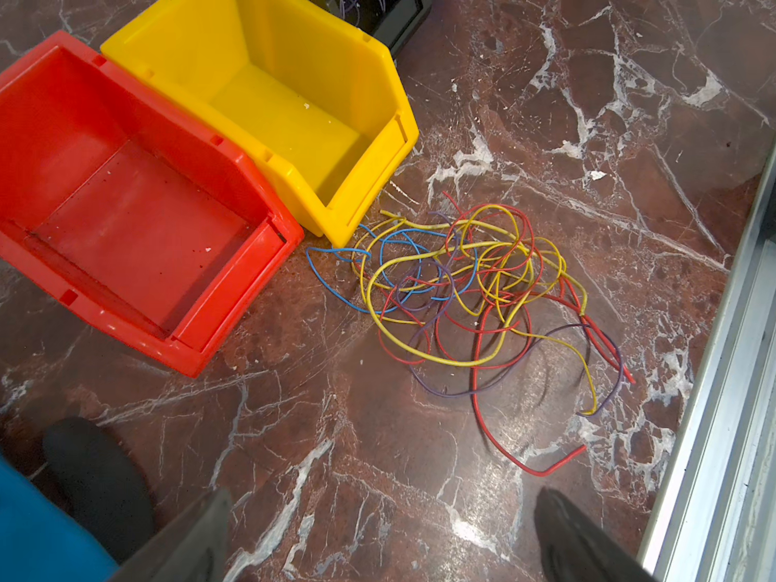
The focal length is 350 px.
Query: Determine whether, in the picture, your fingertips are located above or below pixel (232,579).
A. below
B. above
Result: B.
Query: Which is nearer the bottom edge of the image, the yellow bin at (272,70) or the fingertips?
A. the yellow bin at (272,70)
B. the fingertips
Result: B.
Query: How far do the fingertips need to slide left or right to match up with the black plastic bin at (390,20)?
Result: 1 cm right.
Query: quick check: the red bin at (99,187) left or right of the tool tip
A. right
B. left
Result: B.
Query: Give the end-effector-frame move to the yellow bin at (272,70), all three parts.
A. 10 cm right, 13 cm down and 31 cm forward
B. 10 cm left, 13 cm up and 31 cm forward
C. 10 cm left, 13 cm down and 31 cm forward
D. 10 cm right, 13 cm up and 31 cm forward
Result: B.
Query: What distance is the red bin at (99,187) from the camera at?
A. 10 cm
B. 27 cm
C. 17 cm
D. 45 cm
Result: B.
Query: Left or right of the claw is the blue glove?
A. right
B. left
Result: B.
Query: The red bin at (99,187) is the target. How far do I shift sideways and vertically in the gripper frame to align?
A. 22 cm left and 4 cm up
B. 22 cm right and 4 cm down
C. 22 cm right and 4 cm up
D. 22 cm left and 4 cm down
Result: A.
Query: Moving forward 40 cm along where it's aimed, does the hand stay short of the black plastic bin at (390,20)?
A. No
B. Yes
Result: A.
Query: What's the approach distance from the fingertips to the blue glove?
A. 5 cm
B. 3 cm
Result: A.
